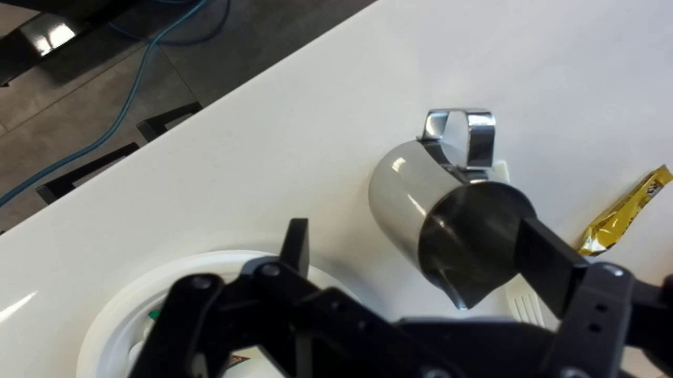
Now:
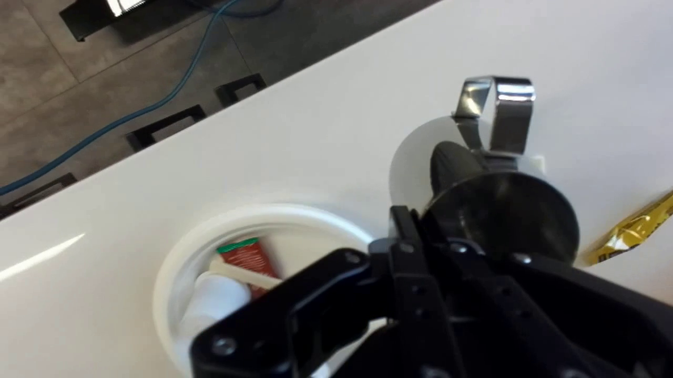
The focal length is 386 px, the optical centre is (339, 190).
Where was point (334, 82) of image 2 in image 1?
[263, 104]
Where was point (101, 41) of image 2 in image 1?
[28, 84]
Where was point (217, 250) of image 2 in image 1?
[149, 315]
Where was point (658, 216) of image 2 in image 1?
[630, 210]
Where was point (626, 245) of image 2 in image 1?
[603, 246]
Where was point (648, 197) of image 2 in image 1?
[616, 192]
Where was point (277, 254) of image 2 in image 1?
hidden
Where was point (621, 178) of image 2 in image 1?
[587, 174]
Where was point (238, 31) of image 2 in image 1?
[179, 60]
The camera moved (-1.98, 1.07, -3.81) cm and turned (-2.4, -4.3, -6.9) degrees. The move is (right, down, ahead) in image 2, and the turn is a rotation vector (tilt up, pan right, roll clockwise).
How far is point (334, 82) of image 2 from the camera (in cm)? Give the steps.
In image 1: (263, 104)
Lens distortion: small
Without the rotation = (263, 104) rotated by (2.4, 4.3, 6.9) degrees = (304, 81)
Disparity in x = 304 - 334 = -30 px
Pixels from centre = 304 - 339 = -35 px
Depth = (focal length * move right - pixels from centre * move ahead) / disparity = (386 * (-1.98) - (-35) * (-3.81)) / (-30) = (-764.28 - 133.35) / (-30) = -897.63 / (-30) = 29.9 cm
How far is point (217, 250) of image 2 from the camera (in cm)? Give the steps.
In image 1: (149, 315)
Lens distortion: small
Without the rotation = (149, 315) rotated by (2.4, 4.3, 6.9) degrees = (174, 273)
Disparity in x = 174 - 217 = -43 px
Pixels from centre = 174 - 339 = -165 px
Depth = (focal length * move right - pixels from centre * move ahead) / disparity = (386 * (-1.98) - (-165) * (-3.81)) / (-43) = (-764.28 - 628.65) / (-43) = -1392.93 / (-43) = 32.4 cm
